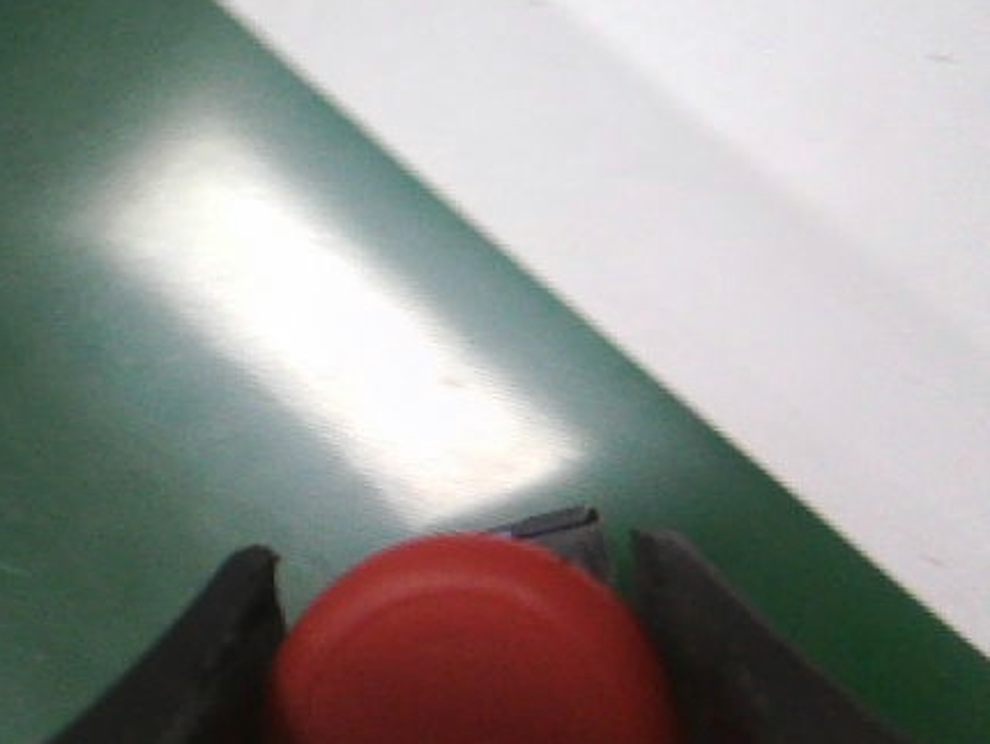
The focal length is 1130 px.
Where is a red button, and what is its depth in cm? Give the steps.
Location: (473, 740)
Edges: (268, 717), (673, 717)
Apparent span = 673 - 268 = 405 px
Actual span: about 3.4 cm
Distance = focal length * actual span / apparent span = 1130 * 3.4 / 405 = 9.5 cm
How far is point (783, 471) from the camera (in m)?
0.282
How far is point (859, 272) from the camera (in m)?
0.293
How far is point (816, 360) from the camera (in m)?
0.287
